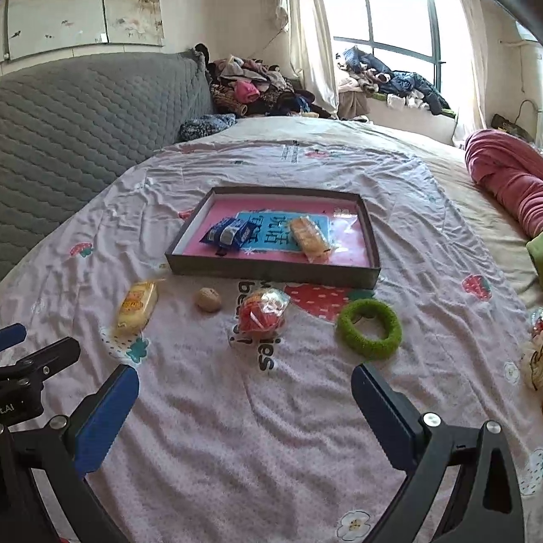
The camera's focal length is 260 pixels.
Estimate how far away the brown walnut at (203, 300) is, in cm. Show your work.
Real size ≈ 3.5 cm
Opposite edges: (194, 300), (221, 300)
Size in pixels = 221 - 194 = 27 px
Distance = focal length · real size / size in pixels = 260 · 3.5 / 27 = 33.7 cm
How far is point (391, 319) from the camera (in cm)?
25.7
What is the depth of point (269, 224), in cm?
44.0
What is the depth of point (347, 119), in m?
1.857
